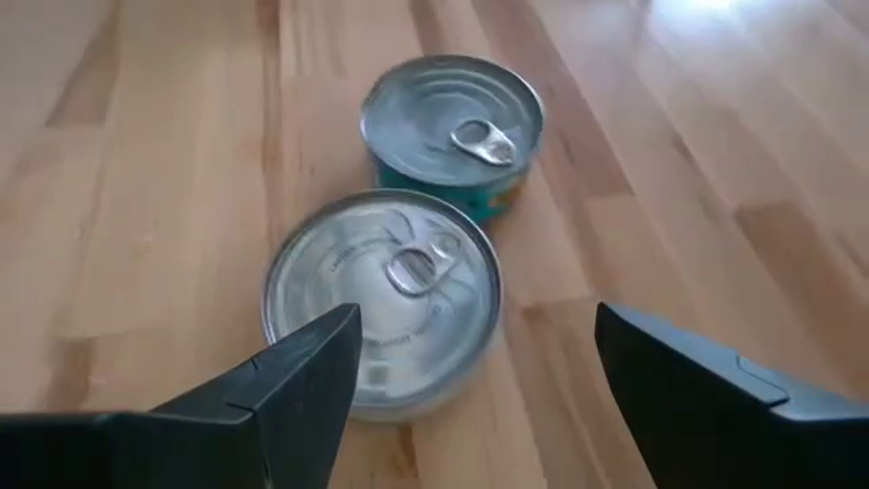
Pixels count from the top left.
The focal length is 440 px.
How would the gripper need to translate, in its own coordinates, for its tips to touch the blue-sided tin at (451,124)?
A: 0.7 cm left; 3.7 cm up; 11.3 cm forward
B: 0.7 cm left; 3.7 cm down; 11.3 cm forward
-> A
What's the fingertip-to-target distance if the target is the silver-topped tin at (390,253)?
A: 6.2 cm
B: 3.8 cm
-> A
